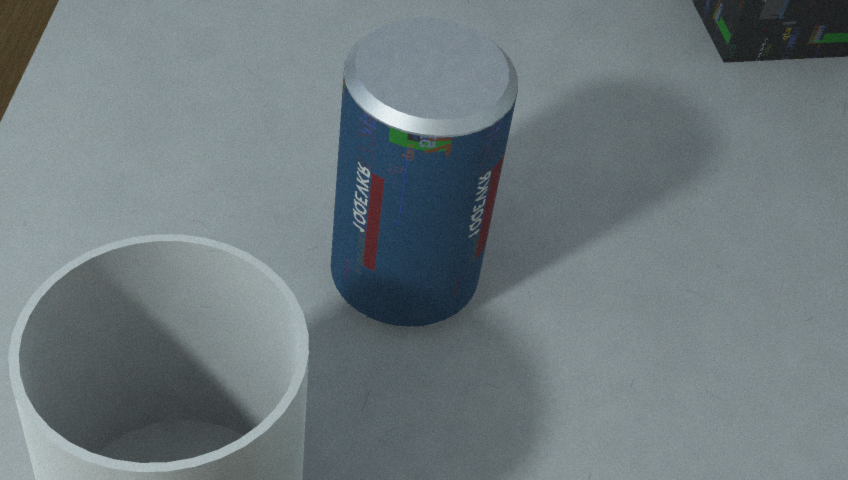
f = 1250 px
Q1. What is the distance between the camera and the can at [418, 168] (centimeters)? A rough figure will do. Digits only.
A1. 46

Q2. Need depth of pixel [34, 349] from the camera. (Unit: centimeters) A rough figure will do. Digits only.
A2. 40

Q3. What's the camera's distance to pixel [438, 185] (centimeters)? A rough figure will do. Digits only.
A3. 47

Q4. Tell me how far into the scene pixel [132, 361] sits, measured from the camera. (Unit: centimeters) A rough figure will do. Digits only.
A4. 46

Q5. Where along the depth axis is pixel [85, 231], counting from the camera (centimeters)? A rough figure will do. Digits only.
A5. 56

Q6. Identify the one closer to the camera: pixel [222, 450] or pixel [1, 371].
A6. pixel [222, 450]

Q7. Distance of pixel [485, 418] from the lens (centimeters)? A rough figure will do. Digits only.
A7. 51

Q8. How far would I have to move to get from the can at [418, 168] to pixel [132, 361] in a straight line (centimeters)? A rough figure will do. Digits only.
A8. 13

